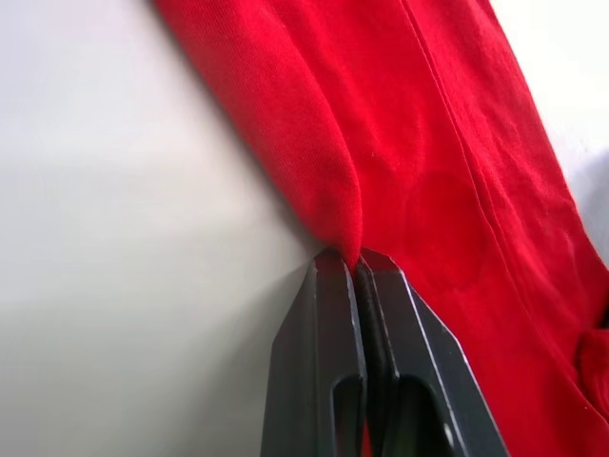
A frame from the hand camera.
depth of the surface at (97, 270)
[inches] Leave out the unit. 2.9
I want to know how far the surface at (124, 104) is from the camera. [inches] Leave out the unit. 3.1
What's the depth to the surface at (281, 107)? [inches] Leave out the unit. 3.4
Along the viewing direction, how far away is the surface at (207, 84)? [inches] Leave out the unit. 3.3
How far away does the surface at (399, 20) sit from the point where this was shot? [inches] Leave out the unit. 4.8
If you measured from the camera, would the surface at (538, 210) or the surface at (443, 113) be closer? surface at (443, 113)
